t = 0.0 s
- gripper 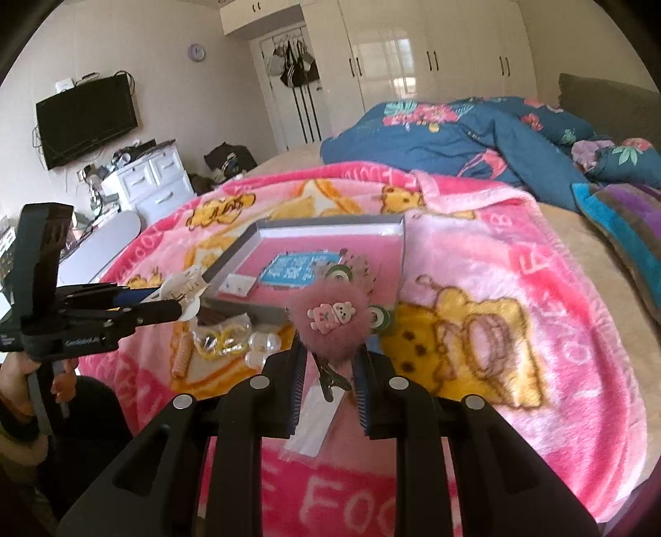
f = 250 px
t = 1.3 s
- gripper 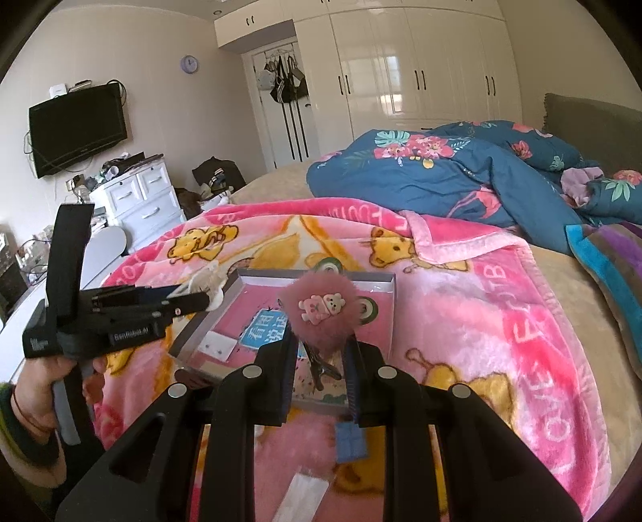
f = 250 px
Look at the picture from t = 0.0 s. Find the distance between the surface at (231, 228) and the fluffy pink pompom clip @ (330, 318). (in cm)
approx. 57.8 centimetres

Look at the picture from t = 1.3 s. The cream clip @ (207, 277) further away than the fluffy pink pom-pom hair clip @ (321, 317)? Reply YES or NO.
YES

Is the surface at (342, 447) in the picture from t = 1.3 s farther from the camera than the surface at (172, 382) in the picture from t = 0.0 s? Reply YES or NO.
NO

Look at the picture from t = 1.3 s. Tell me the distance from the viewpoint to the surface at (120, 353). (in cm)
approx. 32.0 centimetres

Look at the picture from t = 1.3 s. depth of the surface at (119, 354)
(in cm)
approx. 31.9 centimetres

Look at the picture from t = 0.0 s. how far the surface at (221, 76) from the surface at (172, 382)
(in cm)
approx. 308.4 centimetres

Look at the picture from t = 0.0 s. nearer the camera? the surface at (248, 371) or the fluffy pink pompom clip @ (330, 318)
the fluffy pink pompom clip @ (330, 318)

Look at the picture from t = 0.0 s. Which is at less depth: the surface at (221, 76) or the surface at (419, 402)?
the surface at (419, 402)

